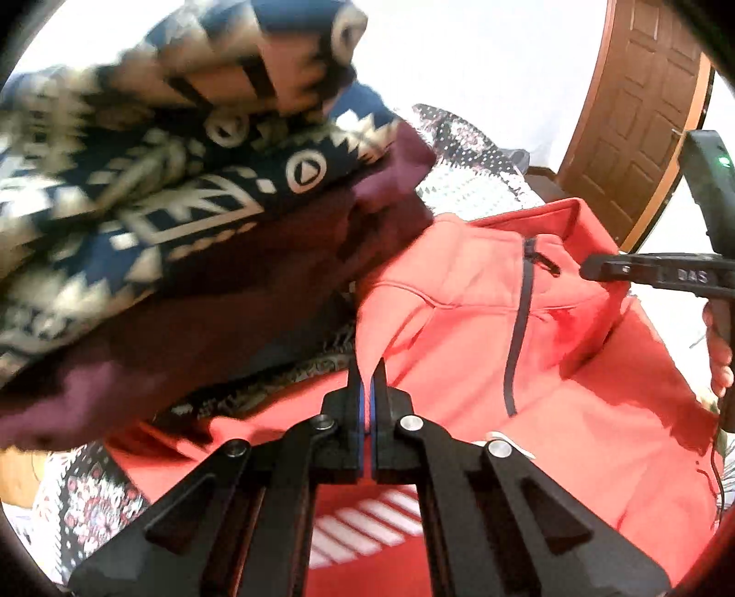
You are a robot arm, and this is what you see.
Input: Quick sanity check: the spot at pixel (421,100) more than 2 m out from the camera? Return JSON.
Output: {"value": false}
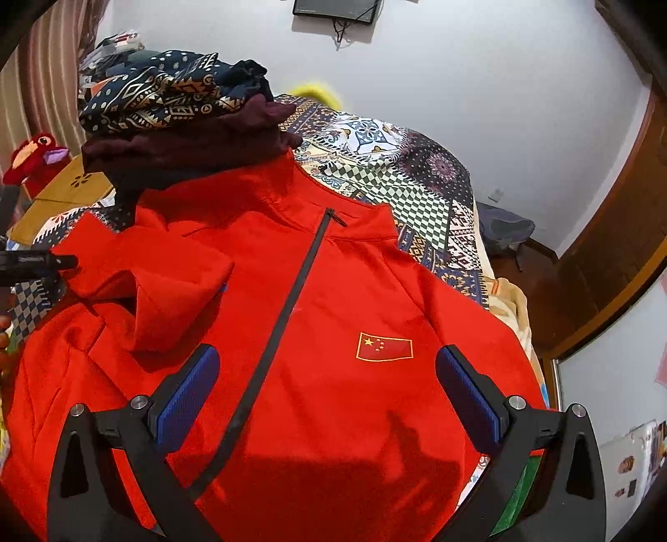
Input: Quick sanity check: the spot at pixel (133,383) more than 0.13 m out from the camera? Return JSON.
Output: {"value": true}
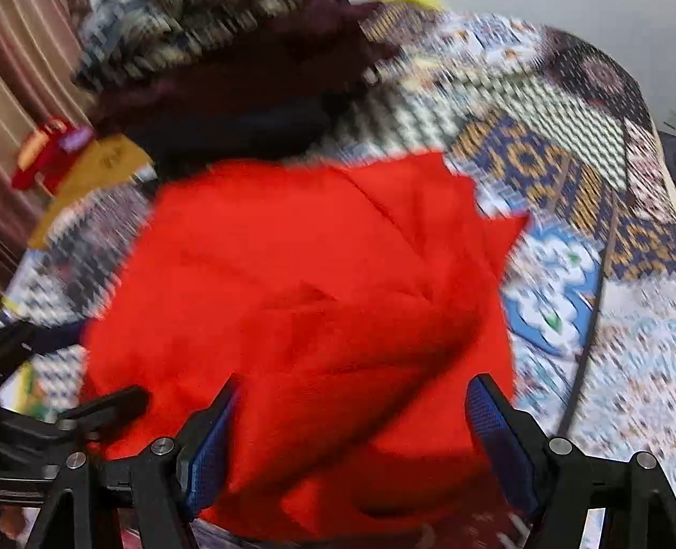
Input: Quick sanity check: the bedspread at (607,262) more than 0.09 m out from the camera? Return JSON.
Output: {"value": true}
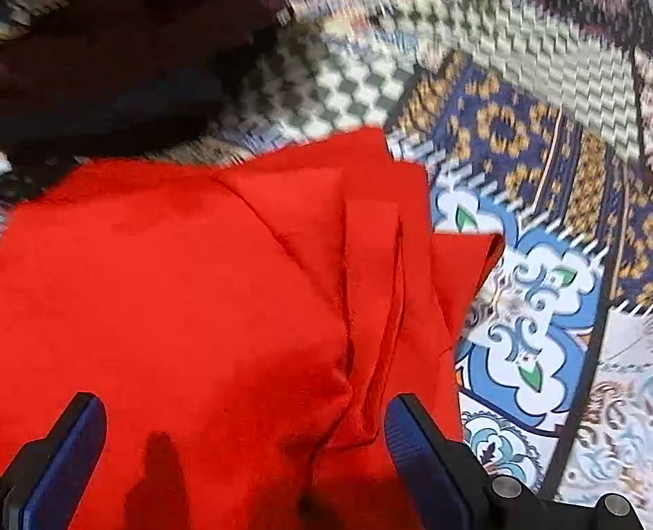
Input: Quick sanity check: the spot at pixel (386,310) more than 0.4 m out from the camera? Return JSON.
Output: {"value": false}
